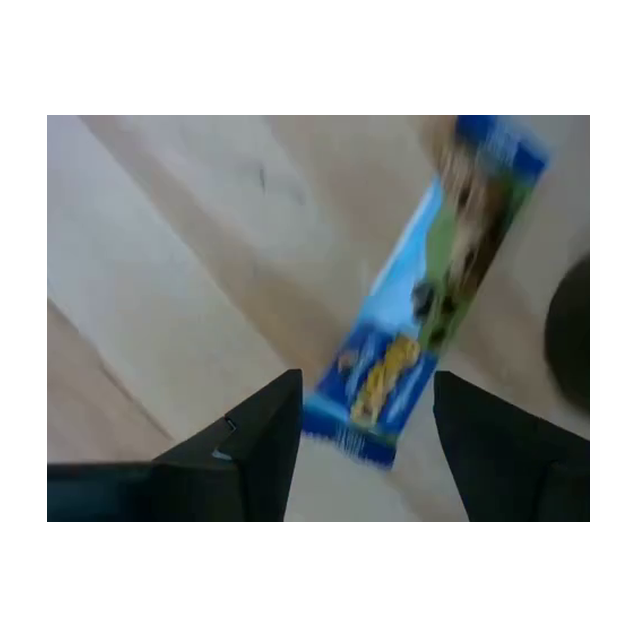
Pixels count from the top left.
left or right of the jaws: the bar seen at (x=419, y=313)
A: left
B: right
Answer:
B
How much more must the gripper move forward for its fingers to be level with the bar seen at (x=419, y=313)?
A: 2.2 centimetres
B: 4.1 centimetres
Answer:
A
